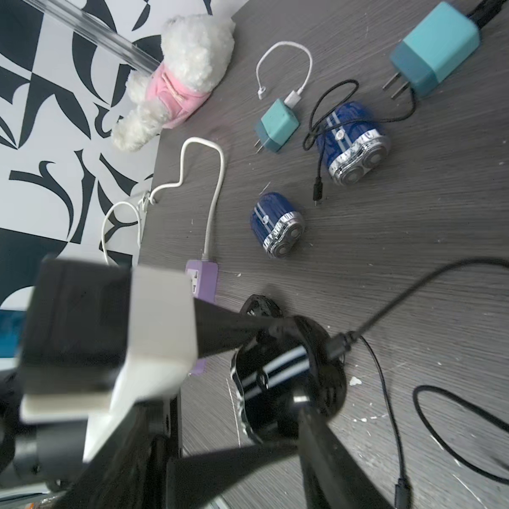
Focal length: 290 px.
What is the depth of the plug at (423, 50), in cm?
22.0
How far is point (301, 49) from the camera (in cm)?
38.1
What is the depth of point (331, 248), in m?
0.296
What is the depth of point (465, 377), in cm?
19.7
